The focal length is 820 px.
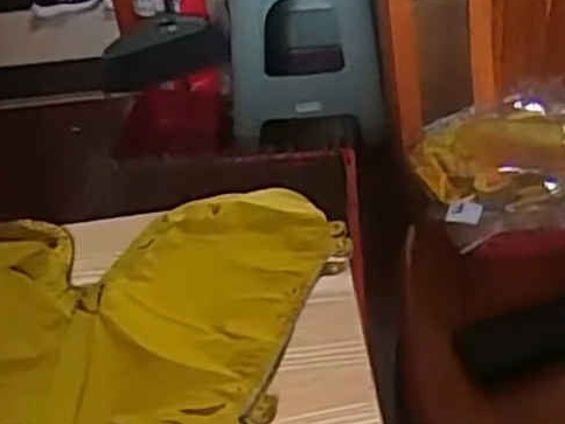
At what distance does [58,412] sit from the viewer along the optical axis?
1.479 ft

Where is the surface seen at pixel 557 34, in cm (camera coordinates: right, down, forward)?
(36.9, -23.8, 109.1)

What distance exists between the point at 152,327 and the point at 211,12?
164.9 cm

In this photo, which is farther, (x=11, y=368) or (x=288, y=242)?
(x=288, y=242)

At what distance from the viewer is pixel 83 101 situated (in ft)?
8.14

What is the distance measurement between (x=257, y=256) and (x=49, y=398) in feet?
0.52

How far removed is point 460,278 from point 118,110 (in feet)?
4.84

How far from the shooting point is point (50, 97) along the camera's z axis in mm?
2517

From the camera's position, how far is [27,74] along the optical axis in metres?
2.65

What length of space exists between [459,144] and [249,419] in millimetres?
689

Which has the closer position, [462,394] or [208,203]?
[208,203]

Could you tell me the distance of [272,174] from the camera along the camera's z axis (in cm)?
110.5

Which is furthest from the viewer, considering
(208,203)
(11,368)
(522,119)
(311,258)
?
(522,119)

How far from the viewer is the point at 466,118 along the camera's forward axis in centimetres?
108.9

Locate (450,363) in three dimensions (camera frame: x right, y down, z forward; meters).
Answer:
(0.235, 0.213, 1.140)

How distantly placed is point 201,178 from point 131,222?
50.4 cm

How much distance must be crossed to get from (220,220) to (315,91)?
1.53 metres

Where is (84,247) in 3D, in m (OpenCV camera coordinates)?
(-0.137, 0.024, 0.569)

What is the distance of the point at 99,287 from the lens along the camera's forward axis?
0.53m

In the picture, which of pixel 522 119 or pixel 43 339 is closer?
pixel 43 339

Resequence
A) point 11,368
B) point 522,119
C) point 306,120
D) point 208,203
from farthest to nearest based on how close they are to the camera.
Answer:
point 306,120 > point 522,119 > point 208,203 > point 11,368

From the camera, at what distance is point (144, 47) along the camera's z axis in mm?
2058

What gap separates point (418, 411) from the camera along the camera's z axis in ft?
3.63
